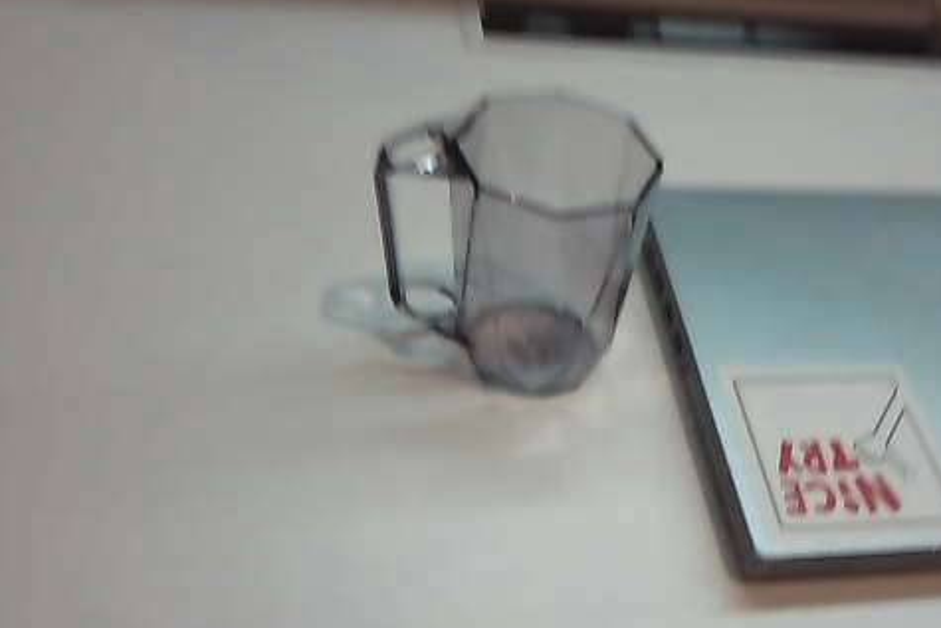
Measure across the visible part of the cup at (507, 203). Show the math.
Physical span ≈ 11.0 cm
Endpoints: (465, 350), (540, 93)
Span in pixels = sqrt((540 - 465)^2 + (350 - 93)^2) = 268 px
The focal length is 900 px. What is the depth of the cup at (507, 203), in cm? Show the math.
Depth = focal length * physical span / span in pixels = 900 * 11.0 / 268 = 36.9 cm
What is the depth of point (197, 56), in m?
0.53
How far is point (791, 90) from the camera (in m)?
0.61
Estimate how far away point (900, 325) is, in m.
0.43
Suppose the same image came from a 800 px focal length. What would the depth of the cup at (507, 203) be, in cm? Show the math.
Depth = focal length * physical span / span in pixels = 800 * 11.0 / 268 = 32.8 cm
